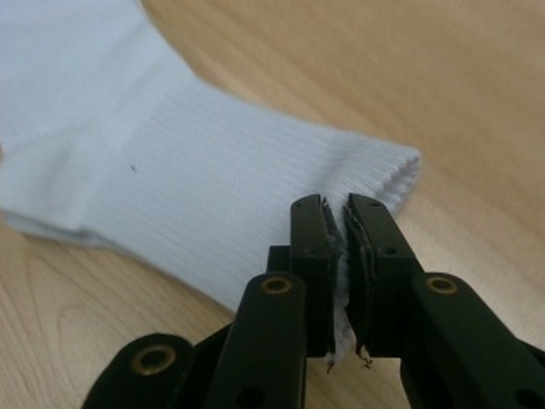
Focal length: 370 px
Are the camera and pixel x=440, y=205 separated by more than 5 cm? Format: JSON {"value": true}
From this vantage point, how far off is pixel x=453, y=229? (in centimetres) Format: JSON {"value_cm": 12.6}
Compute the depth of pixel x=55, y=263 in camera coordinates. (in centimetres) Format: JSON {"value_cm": 15.0}
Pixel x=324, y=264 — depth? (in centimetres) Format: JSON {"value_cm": 7.4}
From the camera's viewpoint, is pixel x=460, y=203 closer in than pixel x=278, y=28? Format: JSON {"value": true}
